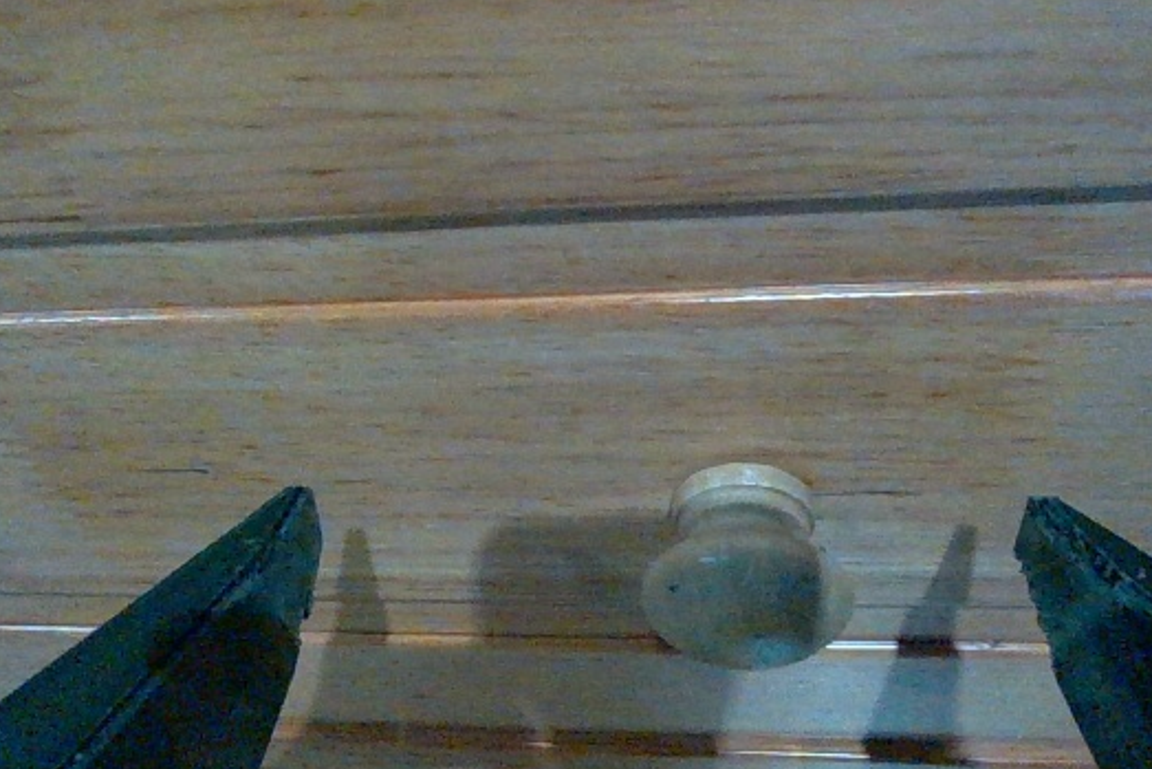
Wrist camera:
Could you tell me whether the knob would fit into a gap 2 inches wide? (yes/no)

yes

What's the camera's distance to the knob? Roughly is fine.

In this image, the depth of the knob is roughly 4 inches.

